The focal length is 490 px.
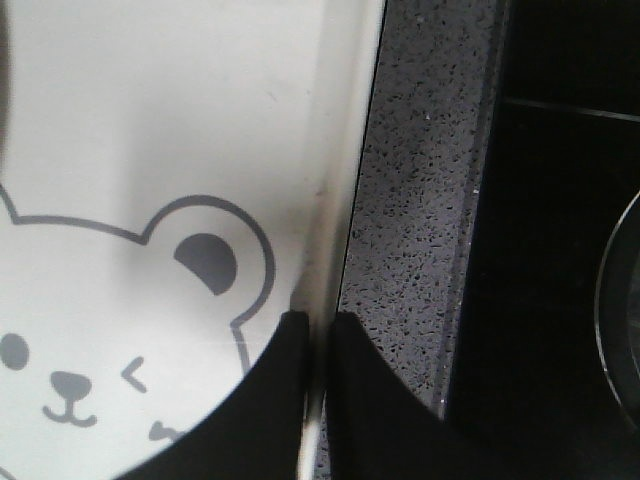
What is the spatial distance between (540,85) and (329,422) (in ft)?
0.651

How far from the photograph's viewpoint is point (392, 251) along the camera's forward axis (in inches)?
9.71

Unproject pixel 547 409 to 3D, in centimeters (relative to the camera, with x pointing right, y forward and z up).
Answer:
(10.6, 23.4, -8.7)

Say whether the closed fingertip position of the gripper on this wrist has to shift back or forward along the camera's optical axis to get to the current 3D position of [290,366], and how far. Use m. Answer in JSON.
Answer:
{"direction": "back", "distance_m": 0.031}

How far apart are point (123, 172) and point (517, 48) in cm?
19.4

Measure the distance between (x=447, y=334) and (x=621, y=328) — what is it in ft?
0.258

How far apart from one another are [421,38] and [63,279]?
19.6 cm

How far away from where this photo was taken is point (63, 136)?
130 millimetres

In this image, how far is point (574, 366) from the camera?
0.234 metres

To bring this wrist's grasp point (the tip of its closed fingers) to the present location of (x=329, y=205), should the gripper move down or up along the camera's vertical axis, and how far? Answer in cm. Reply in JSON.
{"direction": "up", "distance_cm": 3.5}

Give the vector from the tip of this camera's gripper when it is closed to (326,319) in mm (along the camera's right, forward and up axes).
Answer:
(1, -9, 8)

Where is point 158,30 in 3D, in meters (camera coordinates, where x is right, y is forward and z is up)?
(-0.041, 0.127, 0.049)

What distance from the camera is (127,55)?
0.128 meters

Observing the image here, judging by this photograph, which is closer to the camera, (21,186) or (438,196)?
(21,186)

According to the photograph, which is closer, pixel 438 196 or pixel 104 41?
pixel 104 41

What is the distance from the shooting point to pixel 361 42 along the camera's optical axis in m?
0.156

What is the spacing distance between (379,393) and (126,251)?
0.082 meters

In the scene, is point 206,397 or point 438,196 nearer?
point 206,397

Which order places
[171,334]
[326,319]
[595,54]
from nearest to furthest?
[326,319], [171,334], [595,54]

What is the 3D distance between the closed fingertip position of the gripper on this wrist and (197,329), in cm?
3.5

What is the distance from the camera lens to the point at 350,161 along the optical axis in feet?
0.509

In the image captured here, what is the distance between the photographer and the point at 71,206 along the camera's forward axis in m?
0.132

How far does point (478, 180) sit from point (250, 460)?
7.93 inches

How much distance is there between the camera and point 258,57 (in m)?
0.125

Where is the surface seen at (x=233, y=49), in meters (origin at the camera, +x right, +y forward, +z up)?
(-0.022, 0.126, 0.044)

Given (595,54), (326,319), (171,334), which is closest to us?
(326,319)

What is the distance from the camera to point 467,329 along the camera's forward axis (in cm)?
23.7
